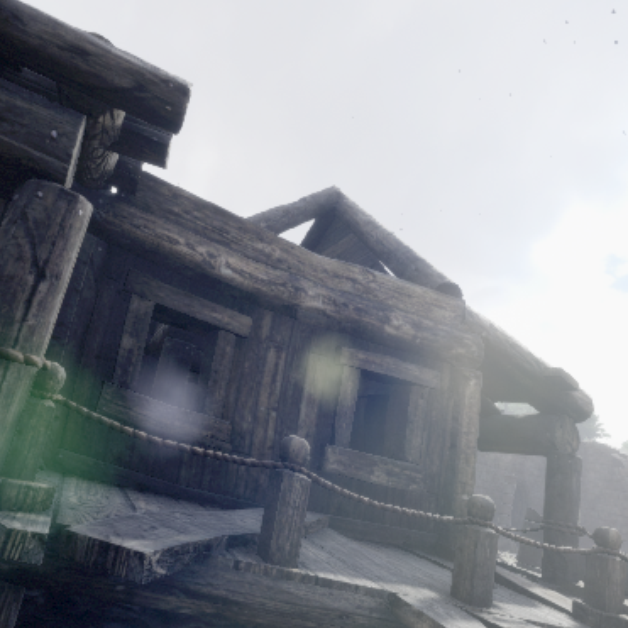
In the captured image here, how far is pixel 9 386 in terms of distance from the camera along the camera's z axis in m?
2.62

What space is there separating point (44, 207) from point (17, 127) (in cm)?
44

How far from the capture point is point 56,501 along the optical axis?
10.0ft

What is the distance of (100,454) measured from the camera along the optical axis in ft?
15.8

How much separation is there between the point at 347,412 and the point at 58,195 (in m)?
3.87

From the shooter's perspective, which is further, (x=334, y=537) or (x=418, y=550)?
(x=418, y=550)

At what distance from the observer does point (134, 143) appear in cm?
399

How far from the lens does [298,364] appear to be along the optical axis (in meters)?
5.93

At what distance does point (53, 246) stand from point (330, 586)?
2543 mm

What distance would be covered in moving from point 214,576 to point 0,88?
2.94 metres

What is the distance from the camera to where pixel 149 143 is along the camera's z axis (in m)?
4.01

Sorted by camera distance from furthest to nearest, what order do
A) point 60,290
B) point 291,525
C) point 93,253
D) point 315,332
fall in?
point 315,332
point 93,253
point 291,525
point 60,290

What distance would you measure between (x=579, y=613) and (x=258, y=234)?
462 centimetres

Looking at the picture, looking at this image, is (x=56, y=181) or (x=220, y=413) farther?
(x=220, y=413)

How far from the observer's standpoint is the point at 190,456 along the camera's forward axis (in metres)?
5.19

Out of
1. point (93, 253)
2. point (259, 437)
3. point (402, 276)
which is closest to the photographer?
point (93, 253)

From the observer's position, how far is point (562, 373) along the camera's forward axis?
23.8ft

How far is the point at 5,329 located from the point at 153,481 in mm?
2713

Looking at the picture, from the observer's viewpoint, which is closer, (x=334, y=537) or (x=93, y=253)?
(x=334, y=537)

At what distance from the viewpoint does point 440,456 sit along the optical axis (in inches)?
254

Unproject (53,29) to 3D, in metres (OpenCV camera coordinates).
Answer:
(-1.43, -1.52, 3.05)

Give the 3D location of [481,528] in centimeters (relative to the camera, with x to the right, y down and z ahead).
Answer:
(117, 153, 379)

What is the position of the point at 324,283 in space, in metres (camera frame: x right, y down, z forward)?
(0.09, -0.31, 6.25)
